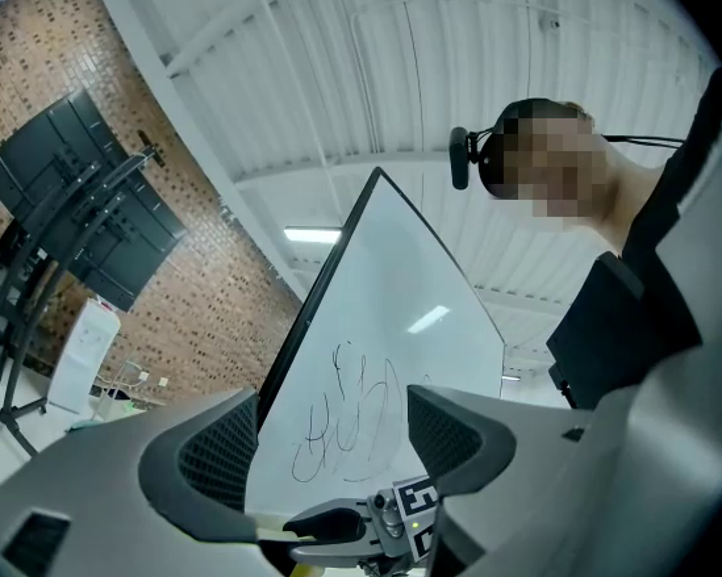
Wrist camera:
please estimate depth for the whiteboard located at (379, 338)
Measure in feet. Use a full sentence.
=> The camera sees the whiteboard located at (379, 338) at a depth of 1.2 ft.
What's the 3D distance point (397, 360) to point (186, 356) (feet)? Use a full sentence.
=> The Euclidean distance from point (397, 360) to point (186, 356) measures 8.2 ft.
